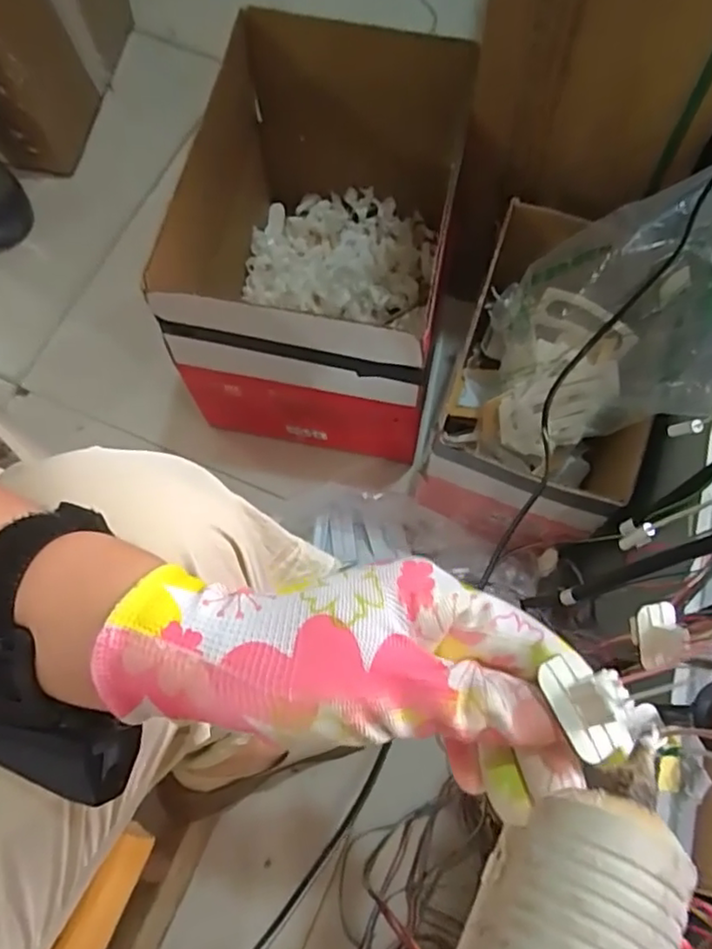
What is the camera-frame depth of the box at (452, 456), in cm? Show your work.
Opposite edges: (588, 221), (481, 542)
Physical size parallel to the image plane ≈ 32.8 cm
Size in the image = sqrt((588 - 481)^2 + (542 - 221)^2) = 338 px
Focal length ≈ 630 px
Depth = focal length * physical size / size in the image = 630 * 32.8 / 338 = 61.1 cm
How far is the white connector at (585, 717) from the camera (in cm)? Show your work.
Opposite edges: (564, 655), (622, 758)
Physical size parallel to the image plane ≈ 3.5 cm
Size in the image = sqrt((622 - 564)^2 + (758 - 655)^2) = 118 px
Depth = focal length * physical size / size in the image = 630 * 3.5 / 118 = 18.7 cm
